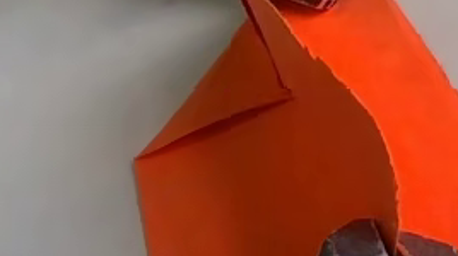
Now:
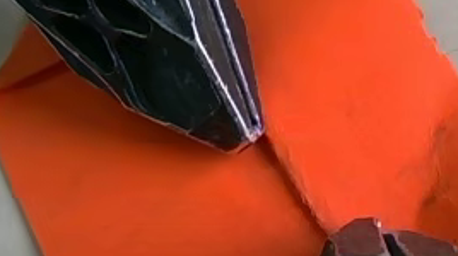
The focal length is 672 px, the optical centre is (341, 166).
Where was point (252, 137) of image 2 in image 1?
moved
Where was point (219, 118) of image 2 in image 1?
moved
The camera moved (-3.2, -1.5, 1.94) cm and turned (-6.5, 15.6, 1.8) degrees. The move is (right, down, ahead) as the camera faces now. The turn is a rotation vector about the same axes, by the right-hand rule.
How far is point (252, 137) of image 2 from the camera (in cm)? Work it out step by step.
Match in image 1: it moved, so can't triangulate
Depth by eye ≈ 10.9 cm
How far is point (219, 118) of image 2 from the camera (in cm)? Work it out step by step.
Match in image 1: it moved, so can't triangulate
Depth by eye ≈ 10.8 cm
